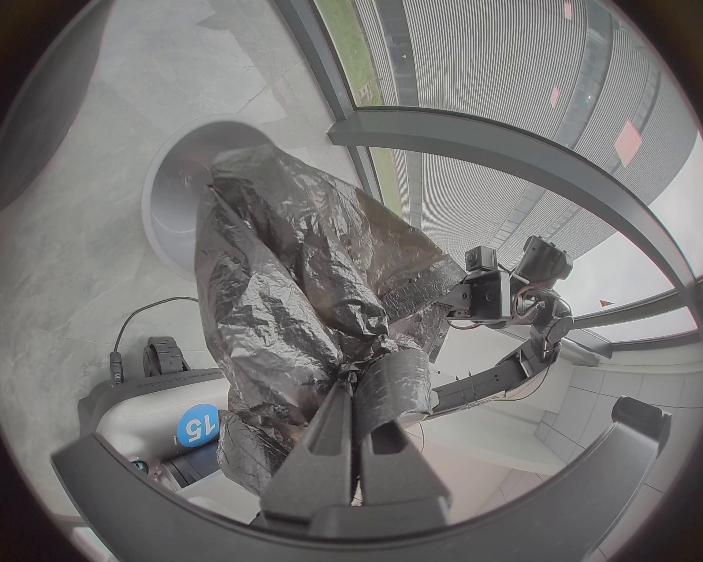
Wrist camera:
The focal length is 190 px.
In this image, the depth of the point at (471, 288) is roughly 0.211m.
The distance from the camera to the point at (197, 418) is 0.227m.
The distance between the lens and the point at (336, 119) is 0.588m.
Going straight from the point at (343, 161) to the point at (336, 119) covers 0.187m.
